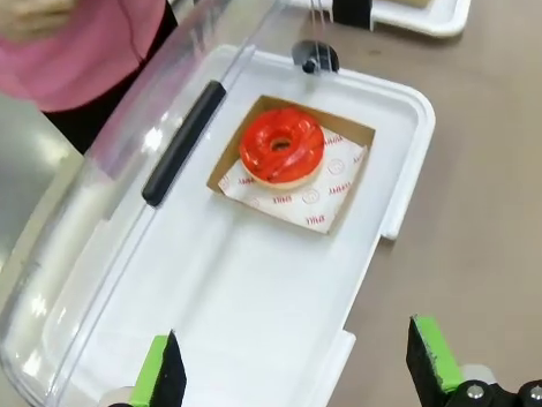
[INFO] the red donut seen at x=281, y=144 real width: 93 millimetres.
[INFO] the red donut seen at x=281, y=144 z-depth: 456 millimetres.
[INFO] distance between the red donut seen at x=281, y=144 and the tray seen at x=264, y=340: 209 millimetres.
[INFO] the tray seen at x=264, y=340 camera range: 387 millimetres.
